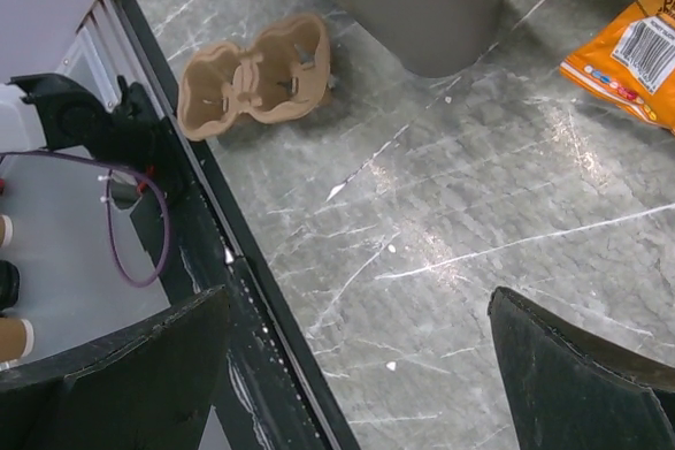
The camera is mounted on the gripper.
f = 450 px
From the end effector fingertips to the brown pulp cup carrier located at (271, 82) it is 0.39 meters.
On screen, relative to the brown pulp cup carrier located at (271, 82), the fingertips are lower.
